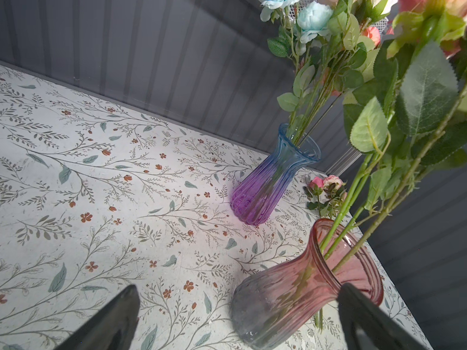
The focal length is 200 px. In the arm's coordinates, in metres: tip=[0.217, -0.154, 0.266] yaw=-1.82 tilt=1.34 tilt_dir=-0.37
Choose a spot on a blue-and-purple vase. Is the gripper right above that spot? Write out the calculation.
Blue-and-purple vase: at (271, 180)
Where the gripper would land: below the picture
Offset right in the picture ≈ 0.145 m
Offset up in the picture ≈ 0.275 m
Picture right, in the arm's axes = (cos(yaw), sin(yaw)) = (cos(-1.82), sin(-1.82)) = (-0.247, -0.969)
Picture up, in the arm's axes = (-sin(yaw), cos(yaw)) = (0.969, -0.247)
Move = offset right * picture right + offset up * picture up = 0.145 * (-0.247, -0.969) + 0.275 * (0.969, -0.247) = (0.231, -0.208) m
Target = tip + move = (0.217, -0.154) + (0.231, -0.208) = (0.448, -0.362) m
Length of the move = sqrt(0.231^2 + (-0.208)^2) = 0.311 m
Lined up (within 0.02 m)? 0.311 >= 0.02, so no
